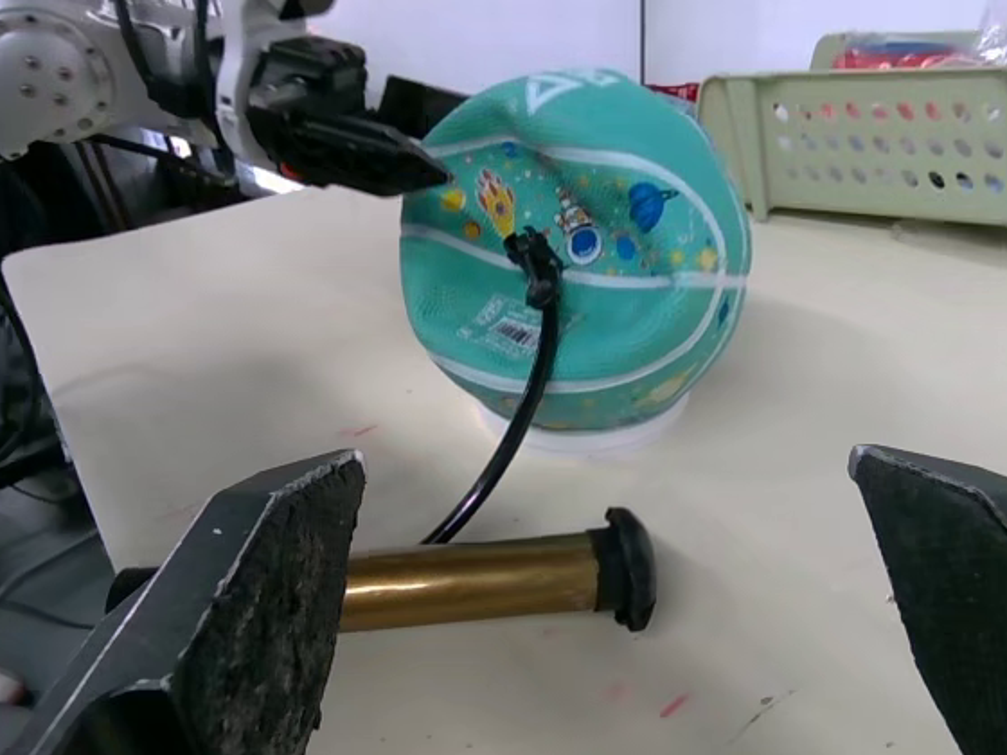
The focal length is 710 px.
The ball has a width of 0.164 m.
Of the two, the ball and the hand pump, the one nearest the camera is the hand pump.
The straight-line distance between the hand pump and the ball is 0.137 m.
